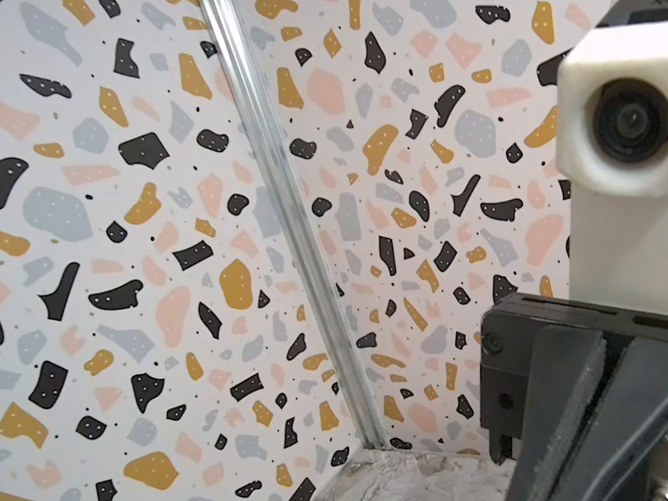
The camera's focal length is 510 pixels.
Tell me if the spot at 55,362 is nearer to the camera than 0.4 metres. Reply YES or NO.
NO
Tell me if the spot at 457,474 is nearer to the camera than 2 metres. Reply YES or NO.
YES
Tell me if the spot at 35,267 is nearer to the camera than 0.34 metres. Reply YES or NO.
NO
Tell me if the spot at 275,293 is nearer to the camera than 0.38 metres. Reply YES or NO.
NO
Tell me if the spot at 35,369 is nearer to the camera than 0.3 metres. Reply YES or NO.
NO
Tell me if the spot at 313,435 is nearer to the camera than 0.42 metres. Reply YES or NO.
NO
